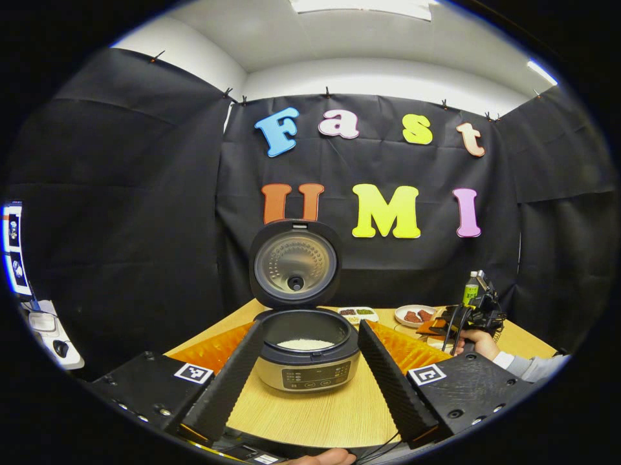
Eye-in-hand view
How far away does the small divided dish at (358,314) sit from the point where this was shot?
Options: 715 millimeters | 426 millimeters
715 millimeters
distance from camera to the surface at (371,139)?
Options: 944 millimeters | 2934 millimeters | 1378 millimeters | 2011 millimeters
944 millimeters
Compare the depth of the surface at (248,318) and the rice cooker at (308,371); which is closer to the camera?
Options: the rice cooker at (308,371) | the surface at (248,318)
the rice cooker at (308,371)
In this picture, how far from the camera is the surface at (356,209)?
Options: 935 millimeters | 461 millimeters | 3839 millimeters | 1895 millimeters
935 millimeters
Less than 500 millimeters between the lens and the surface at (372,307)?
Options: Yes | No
No
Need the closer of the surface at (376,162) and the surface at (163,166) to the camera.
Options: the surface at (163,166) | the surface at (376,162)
the surface at (163,166)
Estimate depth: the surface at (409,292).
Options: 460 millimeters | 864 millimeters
864 millimeters
